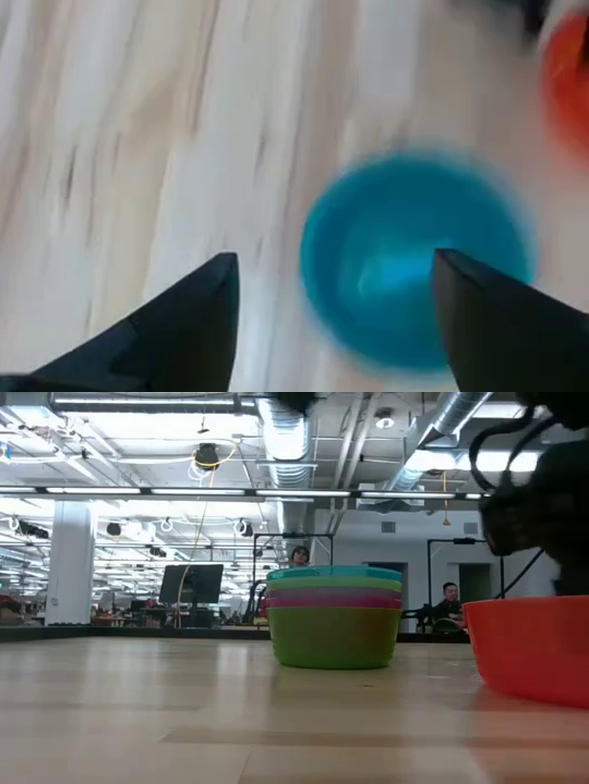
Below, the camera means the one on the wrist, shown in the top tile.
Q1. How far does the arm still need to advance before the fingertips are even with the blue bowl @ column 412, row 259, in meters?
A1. Around 0.179 m forward.

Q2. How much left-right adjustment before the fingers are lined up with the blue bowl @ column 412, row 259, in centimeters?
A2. Looks like 6.5 cm right.

